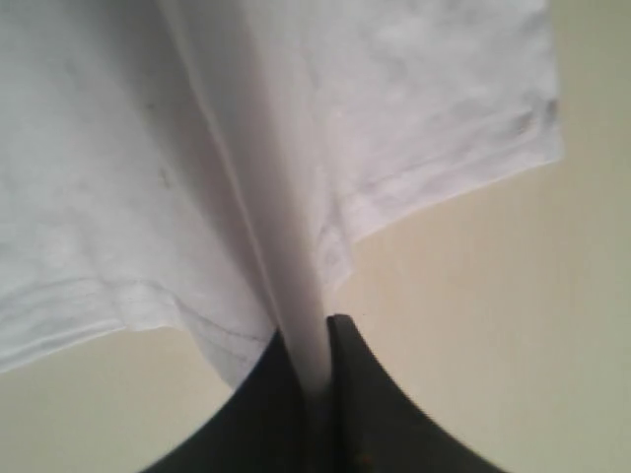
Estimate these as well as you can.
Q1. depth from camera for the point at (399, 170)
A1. 22.0 centimeters

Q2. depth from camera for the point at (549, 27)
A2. 21.8 centimeters

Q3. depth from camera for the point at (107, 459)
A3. 21.9 centimeters

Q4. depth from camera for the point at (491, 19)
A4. 20.9 centimeters

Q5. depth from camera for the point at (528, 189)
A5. 23.9 centimeters

